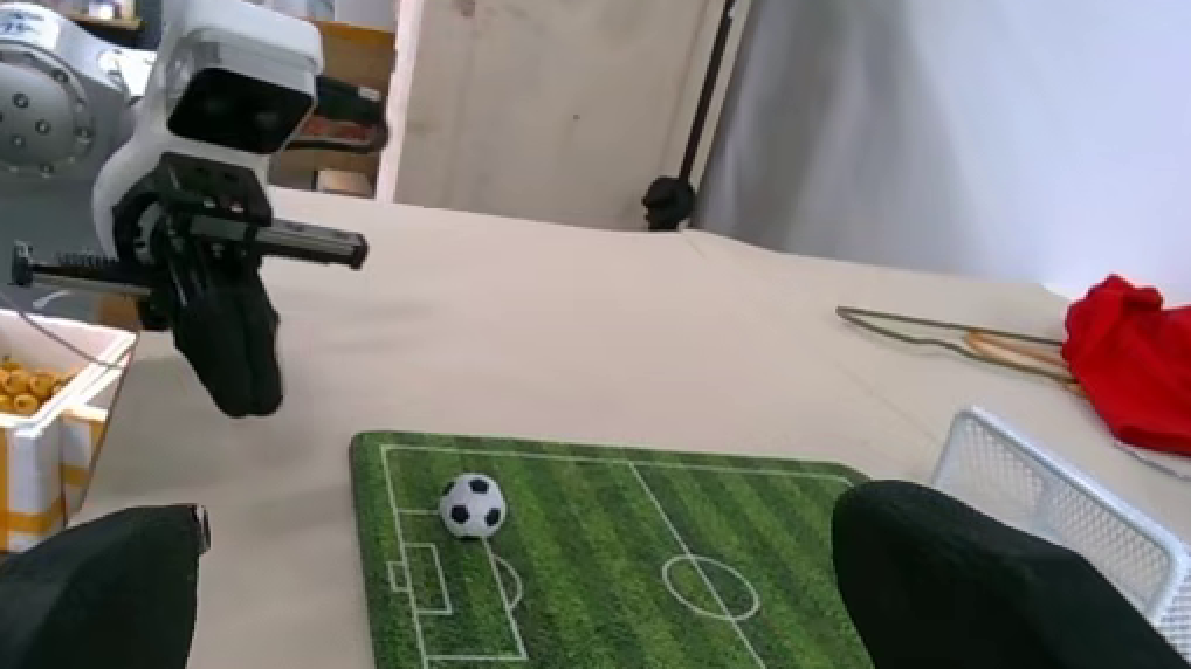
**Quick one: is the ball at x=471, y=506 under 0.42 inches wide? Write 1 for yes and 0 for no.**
0

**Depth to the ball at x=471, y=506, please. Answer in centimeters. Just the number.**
30.6

